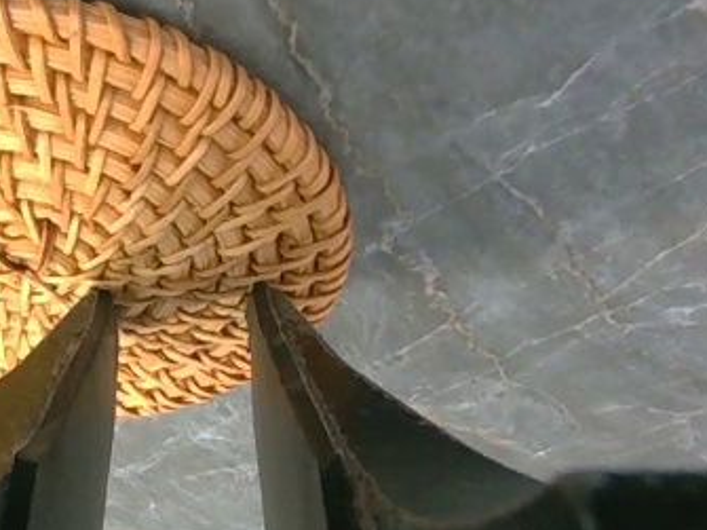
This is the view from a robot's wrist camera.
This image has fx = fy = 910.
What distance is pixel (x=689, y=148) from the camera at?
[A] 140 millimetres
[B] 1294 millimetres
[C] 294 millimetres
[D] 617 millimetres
A

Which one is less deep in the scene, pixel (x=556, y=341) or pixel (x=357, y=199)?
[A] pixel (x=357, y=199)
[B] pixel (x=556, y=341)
A

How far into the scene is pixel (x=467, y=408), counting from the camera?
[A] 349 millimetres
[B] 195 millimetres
B

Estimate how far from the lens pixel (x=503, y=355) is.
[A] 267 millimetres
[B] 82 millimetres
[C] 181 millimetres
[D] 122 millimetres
C

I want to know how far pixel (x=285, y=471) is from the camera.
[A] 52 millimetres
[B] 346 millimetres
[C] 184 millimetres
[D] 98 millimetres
D

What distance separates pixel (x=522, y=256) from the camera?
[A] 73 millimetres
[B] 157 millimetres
B

